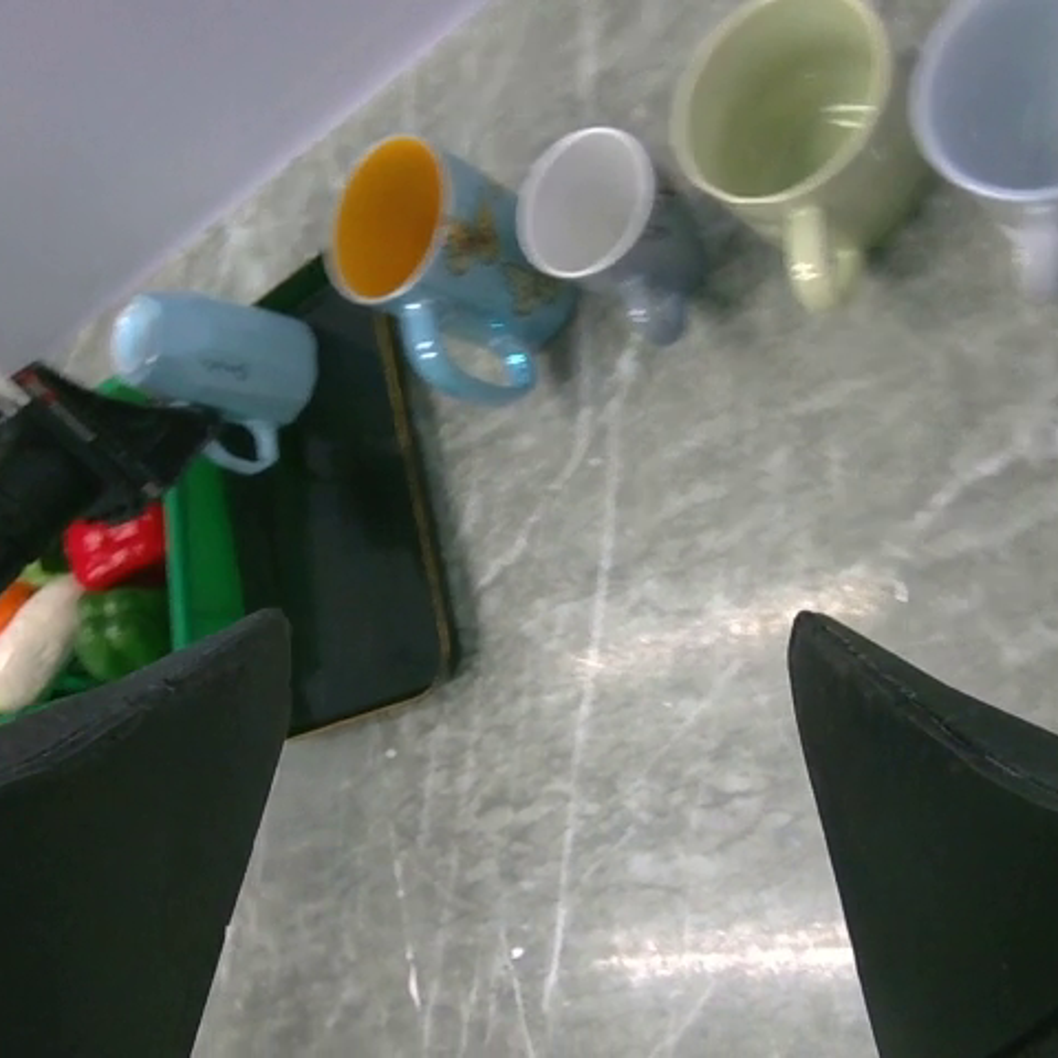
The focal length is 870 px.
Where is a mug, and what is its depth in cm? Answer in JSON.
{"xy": [400, 225], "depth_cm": 45.7}
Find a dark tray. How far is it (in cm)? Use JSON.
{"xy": [336, 527], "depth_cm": 59.2}
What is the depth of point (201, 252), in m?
0.719
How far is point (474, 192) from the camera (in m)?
0.416
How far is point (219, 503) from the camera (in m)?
0.634
